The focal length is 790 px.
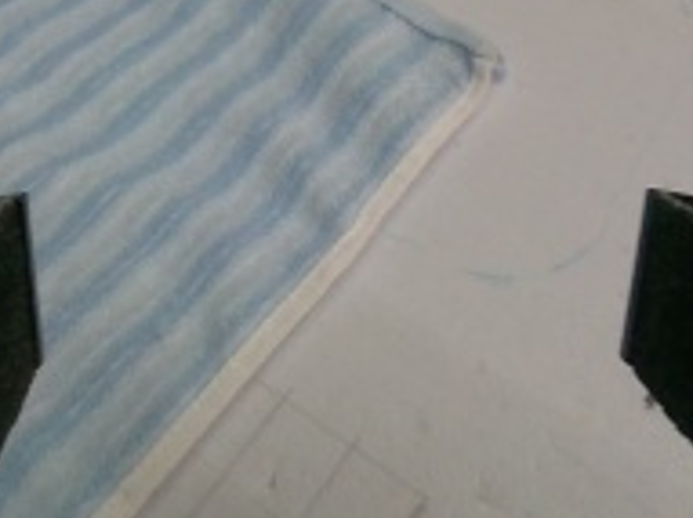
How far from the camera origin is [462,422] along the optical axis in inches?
7.68

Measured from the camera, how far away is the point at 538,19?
29.0cm

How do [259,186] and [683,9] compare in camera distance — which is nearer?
[259,186]

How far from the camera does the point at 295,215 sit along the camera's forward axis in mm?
224

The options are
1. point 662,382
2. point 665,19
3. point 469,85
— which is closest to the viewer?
point 662,382

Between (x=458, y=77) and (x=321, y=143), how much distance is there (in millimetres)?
57

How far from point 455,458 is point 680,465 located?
5.3 centimetres

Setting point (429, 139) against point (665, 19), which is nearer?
point (429, 139)

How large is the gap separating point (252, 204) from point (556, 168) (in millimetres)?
94

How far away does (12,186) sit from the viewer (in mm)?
216

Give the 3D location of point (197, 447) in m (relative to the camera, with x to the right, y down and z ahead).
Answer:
(-0.035, 0.043, 0.182)

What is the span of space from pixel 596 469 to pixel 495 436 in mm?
24

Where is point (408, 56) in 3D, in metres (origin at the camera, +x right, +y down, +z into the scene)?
(0.020, -0.069, 0.270)

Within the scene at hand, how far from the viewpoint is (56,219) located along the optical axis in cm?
21.2

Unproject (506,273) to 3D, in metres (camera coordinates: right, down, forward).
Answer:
(0.043, 0.004, 0.222)

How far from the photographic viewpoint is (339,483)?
0.598 feet

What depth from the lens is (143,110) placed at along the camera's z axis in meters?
0.24

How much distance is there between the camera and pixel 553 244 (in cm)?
23.0

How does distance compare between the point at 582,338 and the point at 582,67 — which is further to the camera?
the point at 582,67

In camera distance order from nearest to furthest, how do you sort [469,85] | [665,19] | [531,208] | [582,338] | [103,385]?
1. [103,385]
2. [582,338]
3. [531,208]
4. [469,85]
5. [665,19]

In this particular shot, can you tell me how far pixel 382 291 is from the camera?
0.21 metres

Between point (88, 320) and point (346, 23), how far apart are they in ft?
0.47

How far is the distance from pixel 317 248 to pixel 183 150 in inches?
2.07
